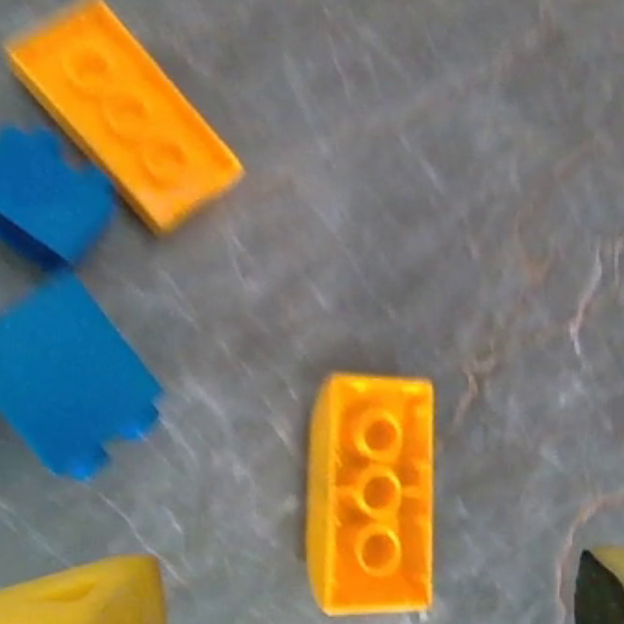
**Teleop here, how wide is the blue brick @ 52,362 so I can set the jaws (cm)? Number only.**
3.1

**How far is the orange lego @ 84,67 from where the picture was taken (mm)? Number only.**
205

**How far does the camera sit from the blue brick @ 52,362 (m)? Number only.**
0.170

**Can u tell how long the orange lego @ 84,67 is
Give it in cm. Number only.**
6.6

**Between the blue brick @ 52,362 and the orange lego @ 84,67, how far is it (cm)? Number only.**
9.0

